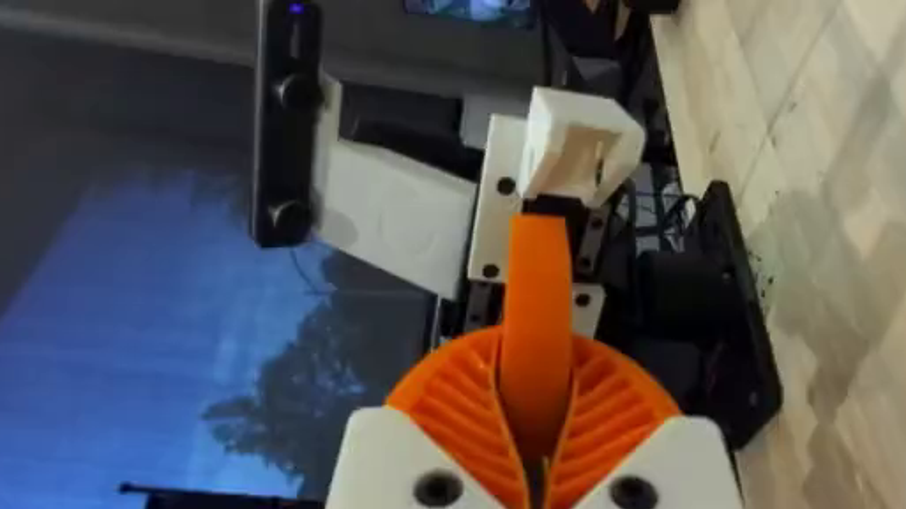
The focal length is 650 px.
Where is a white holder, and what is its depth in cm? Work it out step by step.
Pixel: (574, 144)
Edges: (575, 198), (590, 96)
Size in the image = √((590 − 575)² + (198 − 96)²) = 103 px
Physical size ≈ 3.9 cm
Depth = focal length × physical size / size in the image = 650 × 3.9 / 103 = 24.6 cm
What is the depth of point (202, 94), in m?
2.744
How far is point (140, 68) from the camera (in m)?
2.766
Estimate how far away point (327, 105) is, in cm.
32.6
